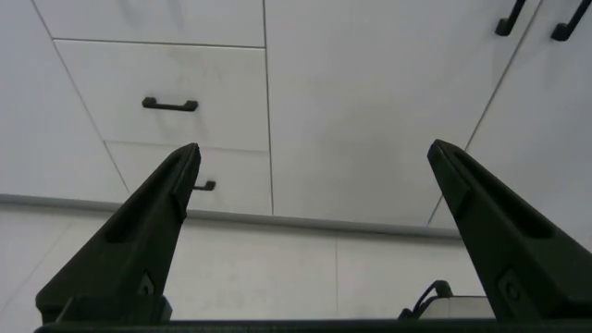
deeper of the surface at column 569, row 264 and the surface at column 381, row 97 = surface at column 381, row 97
depth to the surface at column 210, row 35 (centimetres) = 49.3
the surface at column 46, row 79 distance from viewpoint (centimetres) = 57.5
the surface at column 554, row 114 depth estimate (centimetres) = 53.6
the surface at column 366, row 130 z distance from camera (centimetres) = 59.3
viewer distance to the surface at column 180, row 134 (centimetres) = 63.5
